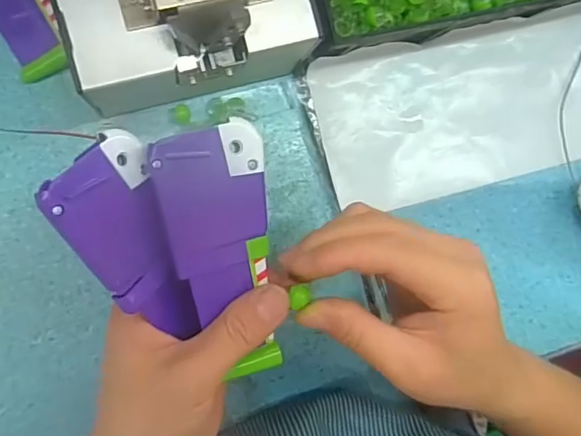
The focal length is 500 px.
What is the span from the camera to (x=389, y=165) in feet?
1.131

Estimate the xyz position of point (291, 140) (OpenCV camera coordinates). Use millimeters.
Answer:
(-1, -52, 335)

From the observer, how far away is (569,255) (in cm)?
38.5

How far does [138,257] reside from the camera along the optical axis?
22.2 cm

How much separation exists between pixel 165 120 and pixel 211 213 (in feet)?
0.376

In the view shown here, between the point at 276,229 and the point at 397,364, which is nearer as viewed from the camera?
the point at 397,364

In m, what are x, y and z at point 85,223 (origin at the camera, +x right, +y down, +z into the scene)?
(-0.086, 0.002, 0.206)

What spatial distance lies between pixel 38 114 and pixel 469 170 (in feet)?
0.950

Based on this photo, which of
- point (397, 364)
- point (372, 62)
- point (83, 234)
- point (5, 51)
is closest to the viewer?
point (83, 234)

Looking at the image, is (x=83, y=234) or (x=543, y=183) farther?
(x=543, y=183)

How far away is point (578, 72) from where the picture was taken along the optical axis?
1.230 feet

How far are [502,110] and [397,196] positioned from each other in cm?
10.4

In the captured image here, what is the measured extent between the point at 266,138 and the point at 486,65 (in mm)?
168

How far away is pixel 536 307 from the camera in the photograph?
382 millimetres

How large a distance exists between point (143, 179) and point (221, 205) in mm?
37

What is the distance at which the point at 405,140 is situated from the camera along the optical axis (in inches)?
13.78

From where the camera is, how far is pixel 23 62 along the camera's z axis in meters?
0.294

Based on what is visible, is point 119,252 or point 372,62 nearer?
point 119,252

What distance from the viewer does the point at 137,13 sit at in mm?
233

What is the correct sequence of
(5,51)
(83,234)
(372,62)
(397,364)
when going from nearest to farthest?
(83,234) < (397,364) < (5,51) < (372,62)

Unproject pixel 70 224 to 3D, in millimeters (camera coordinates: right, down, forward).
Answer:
(-91, 2, 202)

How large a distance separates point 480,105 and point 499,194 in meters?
0.065

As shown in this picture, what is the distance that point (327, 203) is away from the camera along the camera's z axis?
1.113 ft
